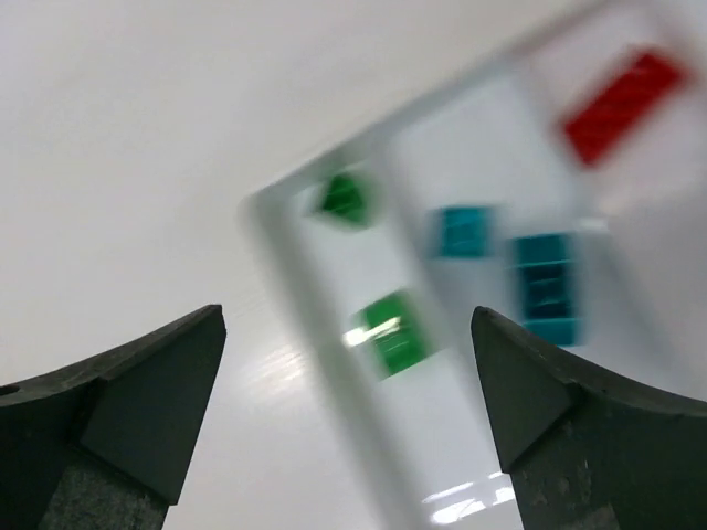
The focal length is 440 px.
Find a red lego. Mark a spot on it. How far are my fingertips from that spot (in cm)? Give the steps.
Where the fingertips would meet: pixel (346, 317), depth ≈ 14.9 cm
Red lego: pixel (594, 129), depth ≈ 24.0 cm
Forward = object depth - fingertip depth = 24.0 - 14.9 = 9.1 cm
Right of the fingertips ≈ 13.5 cm
Down from the fingertips ≈ -9.3 cm
Straight-line distance = √(forward² + right² + down²) = √(9.1² + 13.5² + (-9.3)²) = 18.7 cm
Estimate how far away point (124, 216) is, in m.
0.368
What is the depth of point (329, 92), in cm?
31.5
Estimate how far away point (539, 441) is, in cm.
9.3
